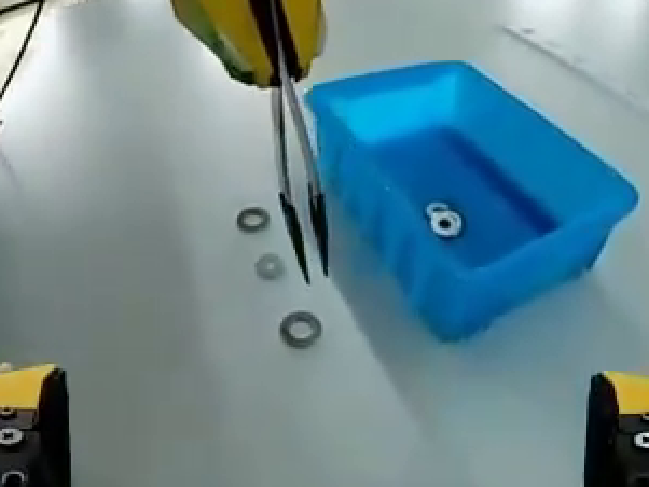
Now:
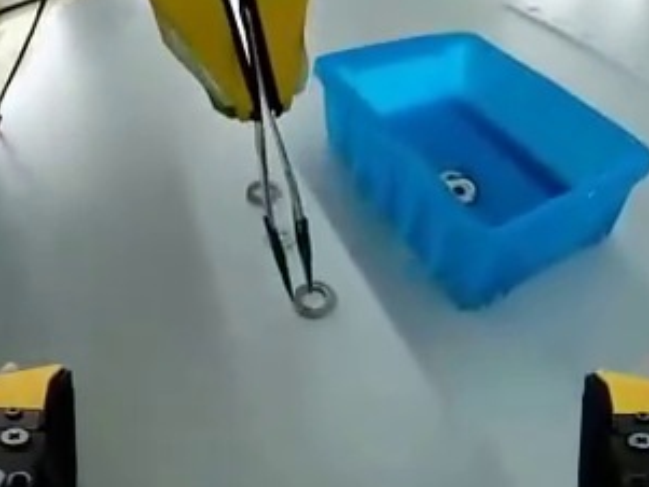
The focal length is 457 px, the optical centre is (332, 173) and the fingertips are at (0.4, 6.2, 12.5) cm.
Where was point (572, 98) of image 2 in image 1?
[559, 132]
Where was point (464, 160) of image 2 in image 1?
[451, 192]
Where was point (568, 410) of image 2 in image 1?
[561, 426]
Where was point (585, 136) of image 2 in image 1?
[571, 172]
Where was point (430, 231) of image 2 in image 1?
[414, 267]
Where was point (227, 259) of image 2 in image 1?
[217, 283]
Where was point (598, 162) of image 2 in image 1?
[582, 199]
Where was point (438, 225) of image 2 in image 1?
[422, 262]
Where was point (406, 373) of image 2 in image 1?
[390, 405]
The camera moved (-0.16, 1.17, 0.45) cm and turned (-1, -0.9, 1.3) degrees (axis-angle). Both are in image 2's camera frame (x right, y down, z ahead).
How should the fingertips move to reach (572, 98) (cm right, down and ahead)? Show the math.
Match in image 1: (559, 132)
Lens distortion: too large to triangulate
Depth by eye ≈ 22.8 cm
Right of the camera ≈ 13.4 cm
Down from the camera ≈ -4.2 cm
Offset = (right, down, depth) - fingertips = (13.4, -4.2, 22.8) - (0.4, 6.2, 12.5) = (13.0, -10.4, 10.3) cm
Would the fingertips close on that exact spot? no
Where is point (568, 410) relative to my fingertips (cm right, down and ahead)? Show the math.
Match in image 1: (561, 426)
Lens distortion: too large to triangulate
Depth by eye ≈ 14.5 cm
Right of the camera ≈ 9.3 cm
Down from the camera ≈ 9.3 cm
Offset = (right, down, depth) - fingertips = (9.3, 9.3, 14.5) - (0.4, 6.2, 12.5) = (8.9, 3.1, 2.0) cm
Would the fingertips close on that exact spot? no
